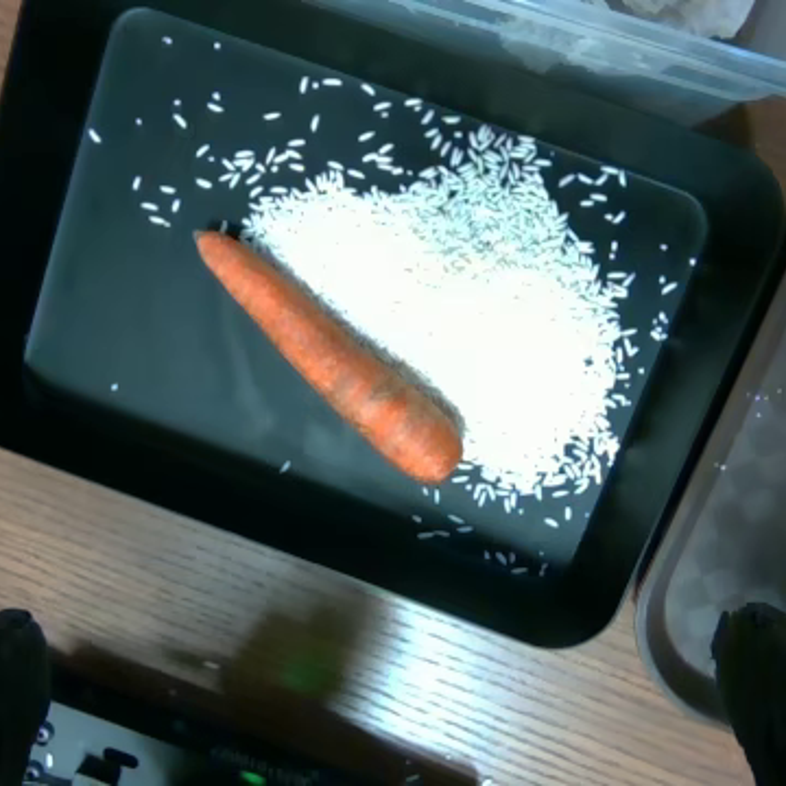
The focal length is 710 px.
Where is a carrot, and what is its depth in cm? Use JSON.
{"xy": [398, 418], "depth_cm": 26.7}
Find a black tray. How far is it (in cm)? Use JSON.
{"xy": [29, 396], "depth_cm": 30.4}
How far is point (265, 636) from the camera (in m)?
0.311
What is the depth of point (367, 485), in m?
0.297
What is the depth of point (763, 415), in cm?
27.4
